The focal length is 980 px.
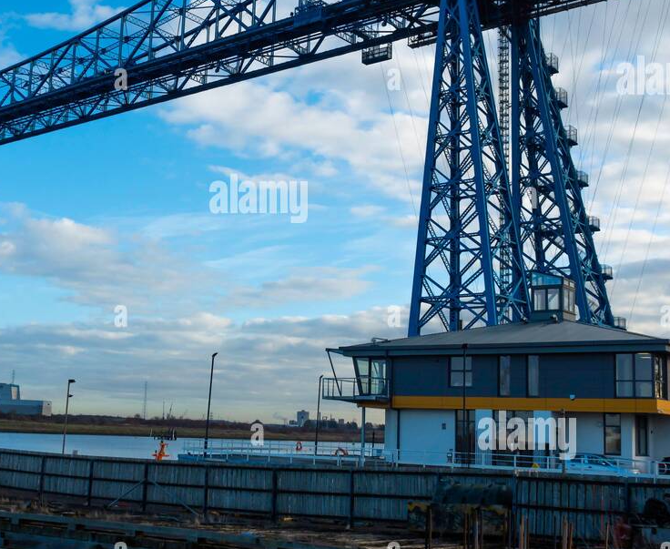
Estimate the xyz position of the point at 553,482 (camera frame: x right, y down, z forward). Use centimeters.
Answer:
(575, 552, 2687)

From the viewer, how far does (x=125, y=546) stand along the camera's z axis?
18.6 meters

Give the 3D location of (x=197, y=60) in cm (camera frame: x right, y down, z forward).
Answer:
(-772, -1208, 5482)

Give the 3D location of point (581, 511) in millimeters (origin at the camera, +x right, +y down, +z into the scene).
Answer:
(6387, 6159, 26501)

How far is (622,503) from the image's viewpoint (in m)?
26.4

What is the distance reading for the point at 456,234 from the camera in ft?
145

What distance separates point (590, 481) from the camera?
88.1ft

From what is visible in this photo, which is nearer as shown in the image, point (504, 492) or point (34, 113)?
point (504, 492)

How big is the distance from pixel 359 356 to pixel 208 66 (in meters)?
22.4

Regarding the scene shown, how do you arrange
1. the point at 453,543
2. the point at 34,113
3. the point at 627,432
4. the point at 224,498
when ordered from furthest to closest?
the point at 34,113 → the point at 627,432 → the point at 224,498 → the point at 453,543

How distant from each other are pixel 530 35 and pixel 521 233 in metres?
11.2

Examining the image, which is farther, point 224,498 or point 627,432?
point 627,432

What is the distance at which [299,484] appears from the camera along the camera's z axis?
2986 centimetres

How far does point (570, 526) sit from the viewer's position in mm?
25010

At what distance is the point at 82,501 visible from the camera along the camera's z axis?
109ft

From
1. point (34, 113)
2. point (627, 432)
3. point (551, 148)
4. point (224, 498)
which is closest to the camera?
point (224, 498)

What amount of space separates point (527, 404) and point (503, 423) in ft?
3.92

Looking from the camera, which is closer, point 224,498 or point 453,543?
point 453,543

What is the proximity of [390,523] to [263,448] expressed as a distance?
16.2 metres

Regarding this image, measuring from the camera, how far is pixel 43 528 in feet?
70.1

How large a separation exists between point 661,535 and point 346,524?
834 cm

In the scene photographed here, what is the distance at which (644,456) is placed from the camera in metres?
37.6

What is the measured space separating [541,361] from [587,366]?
5.67 feet
